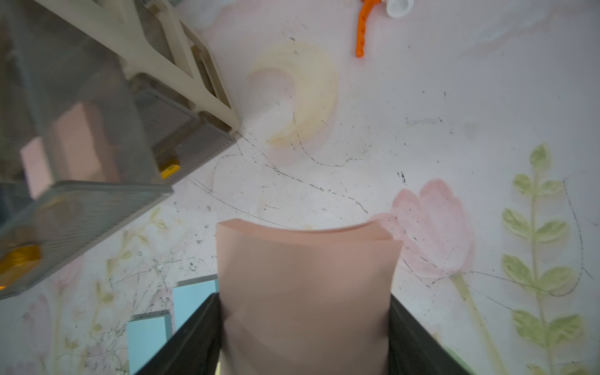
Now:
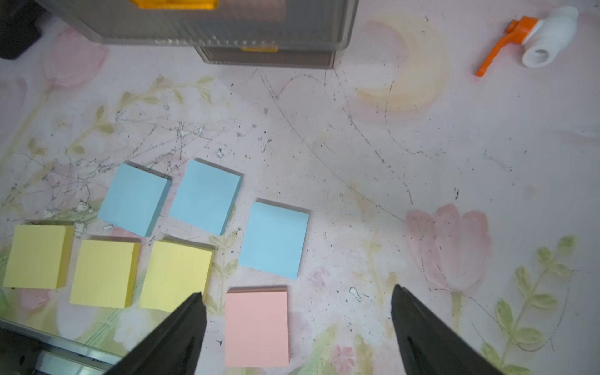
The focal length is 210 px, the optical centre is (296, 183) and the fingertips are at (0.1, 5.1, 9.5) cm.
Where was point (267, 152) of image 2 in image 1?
[225, 243]
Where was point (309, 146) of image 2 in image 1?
[255, 215]
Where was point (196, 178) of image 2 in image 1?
[183, 302]
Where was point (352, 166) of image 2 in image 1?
[298, 210]
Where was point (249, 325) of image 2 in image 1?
out of view
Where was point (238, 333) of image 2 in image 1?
out of view
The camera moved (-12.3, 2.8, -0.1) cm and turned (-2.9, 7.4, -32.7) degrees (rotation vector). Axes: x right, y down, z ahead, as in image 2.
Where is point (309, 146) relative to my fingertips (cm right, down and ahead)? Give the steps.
Same point in image 1: (255, 215)
Lens distortion: small
With the camera's turn undone = (255, 215) rotated by (2.9, -7.4, 32.7) degrees = (219, 170)
Disparity in x = 219 - 309 = -90 px
Pixels from centre = 219 - 296 = -77 px
Depth = (focal length × move right - pixels from centre × move ahead) / disparity = (210 × (-12.3) - (-77) × (-0.1)) / (-90) = (-2583 - 7.7) / (-90) = -2590.7 / (-90) = 28.8 cm
Right of the camera ≈ 1.7 cm
Down from the camera ≈ -4.8 cm
From the fingertips = (right, down, depth) - fingertips = (1.7, -4.8, 28.8) - (0.1, 5.1, 9.5) = (1.6, -9.9, 19.3) cm
If I closed now, would that point be between the fingertips? no
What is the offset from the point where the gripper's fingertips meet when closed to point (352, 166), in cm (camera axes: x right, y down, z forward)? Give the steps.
Same point in image 1: (298, 210)
Lens distortion: small
With the camera's turn undone = (298, 210) rotated by (2.9, -7.4, 32.7) degrees = (260, 189)
Disparity in x = 260 - 352 = -92 px
Pixels from centre = 260 - 296 = -36 px
Depth = (focal length × move right - pixels from centre × move ahead) / disparity = (210 × (-12.3) - (-36) × (-0.1)) / (-92) = (-2583 - 3.6) / (-92) = -2586.6 / (-92) = 28.1 cm
Right of the camera = (x - centre x) × depth / focal length = (352 - 296) × 28.1 / 210 = 7.5 cm
Down from the camera = (y - centre y) × depth / focal length = (166 - 183) × 28.1 / 210 = -2.3 cm
From the fingertips = (right, down, depth) - fingertips = (7.5, -2.3, 28.1) - (0.1, 5.1, 9.5) = (7.4, -7.4, 18.6) cm
If I closed now, would that point be between the fingertips? no
